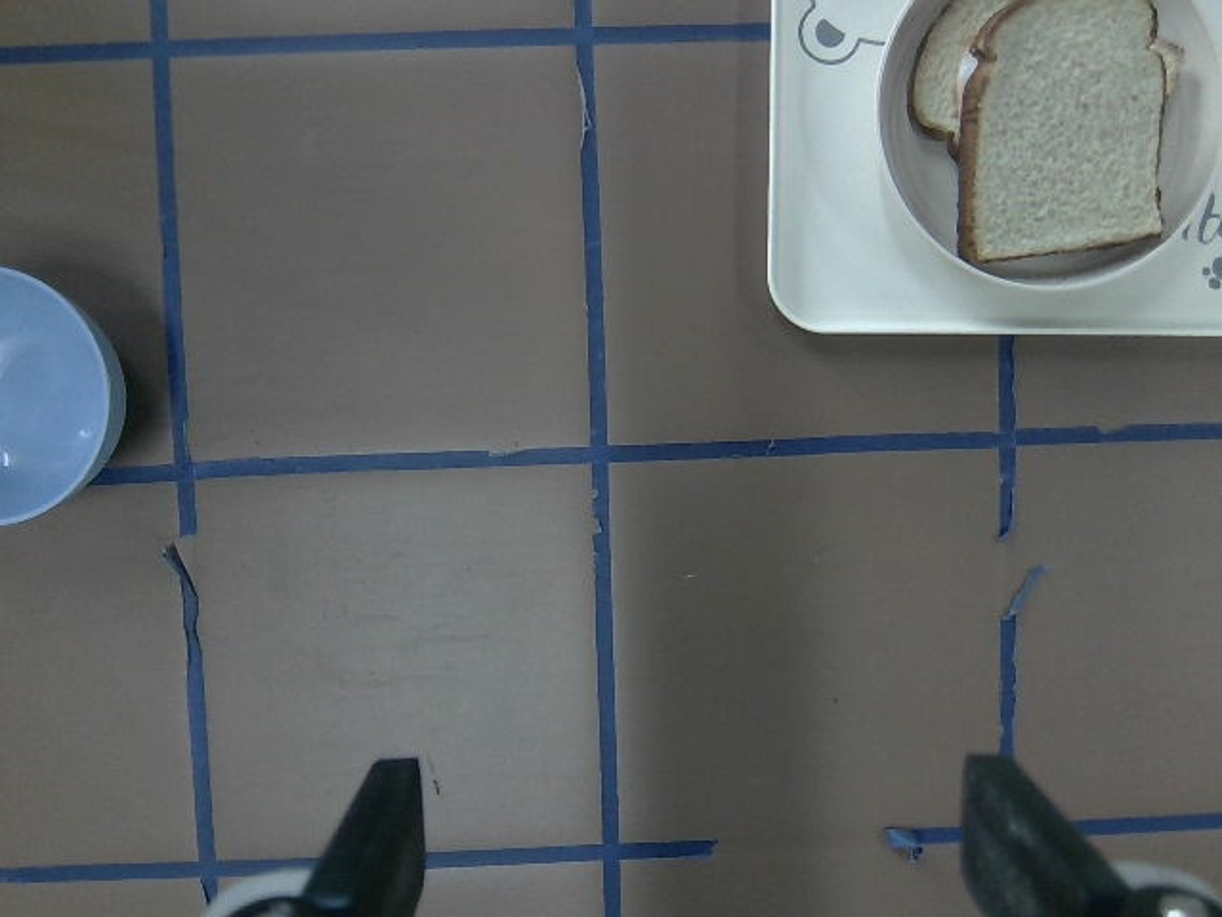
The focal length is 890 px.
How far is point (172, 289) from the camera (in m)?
0.511
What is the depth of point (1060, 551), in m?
0.522
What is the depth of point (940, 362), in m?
0.521
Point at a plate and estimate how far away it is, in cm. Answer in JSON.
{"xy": [913, 193], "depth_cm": 51.2}
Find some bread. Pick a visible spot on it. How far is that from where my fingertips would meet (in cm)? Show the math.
Where the fingertips would meet: pixel (684, 779), depth ≈ 16.0 cm
Bread: pixel (1062, 132), depth ≈ 47.7 cm
Ahead = object depth − fingertip depth = 47.7 − 16.0 = 31.7 cm
Right of the fingertips ≈ 22.9 cm
Down from the fingertips ≈ -23.5 cm
Straight-line distance = √(ahead² + right² + down²) = √(31.7² + 22.9² + (-23.5)²) = 45.6 cm
